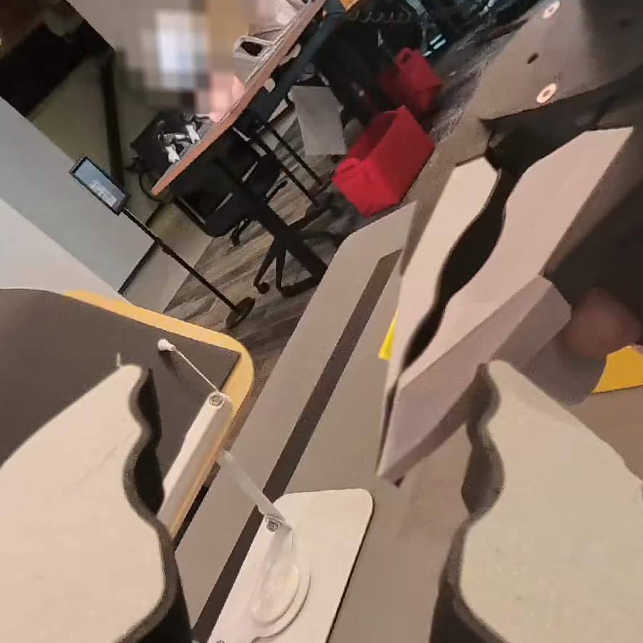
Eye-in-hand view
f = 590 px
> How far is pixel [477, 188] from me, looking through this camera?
Around 0.181 m
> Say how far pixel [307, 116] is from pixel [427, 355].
Around 3.923 m
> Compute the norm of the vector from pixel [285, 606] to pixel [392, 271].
Around 0.488 m
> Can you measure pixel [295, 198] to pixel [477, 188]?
Around 4.488 m
